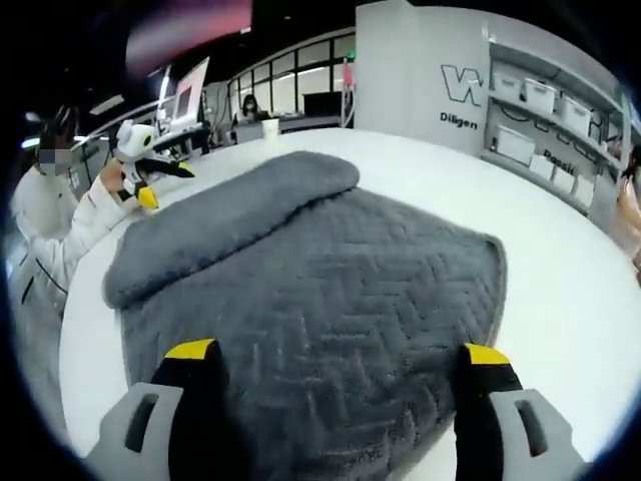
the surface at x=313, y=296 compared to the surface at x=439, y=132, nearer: the surface at x=313, y=296
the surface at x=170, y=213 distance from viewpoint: 0.21 metres
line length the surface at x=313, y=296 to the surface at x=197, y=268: 0.11 metres
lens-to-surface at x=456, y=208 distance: 0.27 metres
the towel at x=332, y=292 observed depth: 0.14 metres
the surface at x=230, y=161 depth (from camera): 0.50 metres
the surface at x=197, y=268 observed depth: 0.16 metres
